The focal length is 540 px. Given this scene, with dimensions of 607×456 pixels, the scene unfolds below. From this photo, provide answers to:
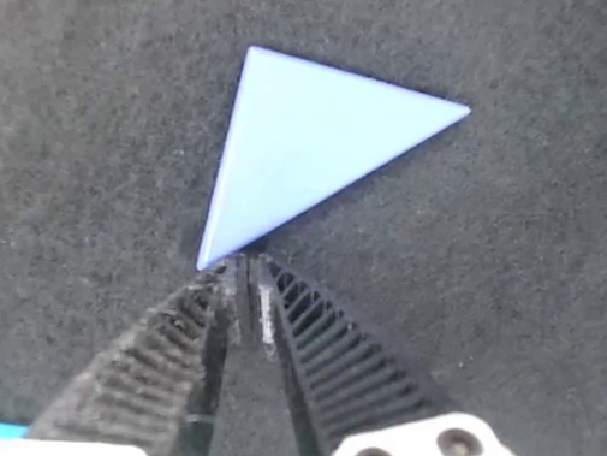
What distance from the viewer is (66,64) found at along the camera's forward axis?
0.368ft

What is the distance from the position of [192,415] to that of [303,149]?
5.7 cm

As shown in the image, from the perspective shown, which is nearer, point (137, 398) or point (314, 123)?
point (137, 398)

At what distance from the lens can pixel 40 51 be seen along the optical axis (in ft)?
0.364

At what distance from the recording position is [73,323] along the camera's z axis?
129mm

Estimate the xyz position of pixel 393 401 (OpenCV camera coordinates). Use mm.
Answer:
(14, 26, 84)

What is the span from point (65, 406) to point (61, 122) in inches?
2.38

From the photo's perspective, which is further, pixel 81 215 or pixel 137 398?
pixel 81 215

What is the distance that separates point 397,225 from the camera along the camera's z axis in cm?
13.1

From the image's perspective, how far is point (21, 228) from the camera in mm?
121

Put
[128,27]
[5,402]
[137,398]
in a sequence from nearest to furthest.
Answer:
[137,398]
[128,27]
[5,402]

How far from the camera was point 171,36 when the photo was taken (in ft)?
0.369

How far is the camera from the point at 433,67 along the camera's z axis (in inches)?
4.74

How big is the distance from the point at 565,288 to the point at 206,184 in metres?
0.096

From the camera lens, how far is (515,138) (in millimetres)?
128

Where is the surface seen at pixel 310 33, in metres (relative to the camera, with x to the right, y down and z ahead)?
(0.002, -0.042, 0.115)

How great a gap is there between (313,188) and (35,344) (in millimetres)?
75
